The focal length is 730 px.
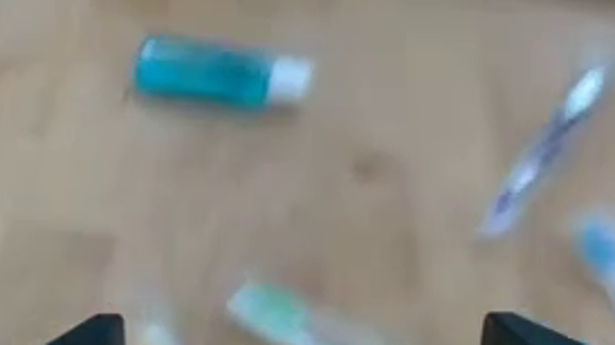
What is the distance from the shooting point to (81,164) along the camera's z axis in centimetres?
34.0

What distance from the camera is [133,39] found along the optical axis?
407 millimetres

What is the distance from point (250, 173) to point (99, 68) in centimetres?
10.5

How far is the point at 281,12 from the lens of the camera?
0.452m

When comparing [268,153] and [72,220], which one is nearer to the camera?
[72,220]

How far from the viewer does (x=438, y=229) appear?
35.7 centimetres

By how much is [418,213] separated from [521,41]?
17.5cm

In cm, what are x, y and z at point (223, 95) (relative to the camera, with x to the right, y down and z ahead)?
(-4.5, -4.0, 37.7)

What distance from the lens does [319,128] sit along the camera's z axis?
38.9 cm

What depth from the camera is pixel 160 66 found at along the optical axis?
0.372 m

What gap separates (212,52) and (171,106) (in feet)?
0.115

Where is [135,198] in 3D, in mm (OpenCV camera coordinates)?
(-81, 12, 333)

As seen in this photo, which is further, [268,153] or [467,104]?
[467,104]

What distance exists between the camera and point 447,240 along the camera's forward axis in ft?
1.162

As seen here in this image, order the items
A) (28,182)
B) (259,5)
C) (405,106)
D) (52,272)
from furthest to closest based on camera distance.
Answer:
(259,5) → (405,106) → (28,182) → (52,272)

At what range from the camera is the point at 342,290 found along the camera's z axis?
1.058ft

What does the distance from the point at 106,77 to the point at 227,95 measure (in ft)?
0.220

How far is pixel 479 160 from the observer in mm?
396

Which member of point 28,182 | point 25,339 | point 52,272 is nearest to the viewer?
point 25,339

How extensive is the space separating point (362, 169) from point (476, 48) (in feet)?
0.456

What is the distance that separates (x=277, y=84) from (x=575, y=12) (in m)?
0.243

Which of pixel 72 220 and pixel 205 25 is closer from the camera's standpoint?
pixel 72 220

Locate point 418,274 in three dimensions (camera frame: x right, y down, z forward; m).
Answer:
(0.050, 0.047, 0.337)
